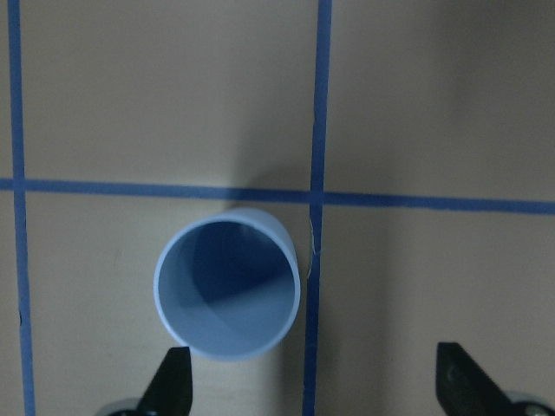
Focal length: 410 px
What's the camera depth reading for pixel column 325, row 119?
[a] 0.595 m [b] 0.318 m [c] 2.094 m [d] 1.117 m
[b]
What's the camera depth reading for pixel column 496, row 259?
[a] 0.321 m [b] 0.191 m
[a]
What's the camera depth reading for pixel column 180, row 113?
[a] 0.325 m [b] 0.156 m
[a]
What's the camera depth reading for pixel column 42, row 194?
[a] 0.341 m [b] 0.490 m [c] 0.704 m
[a]
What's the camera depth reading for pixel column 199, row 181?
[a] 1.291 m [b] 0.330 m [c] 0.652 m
[b]
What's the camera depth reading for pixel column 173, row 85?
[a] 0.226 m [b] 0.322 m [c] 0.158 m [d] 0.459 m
[b]
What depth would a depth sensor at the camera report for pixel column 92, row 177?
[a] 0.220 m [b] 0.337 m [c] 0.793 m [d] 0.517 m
[b]
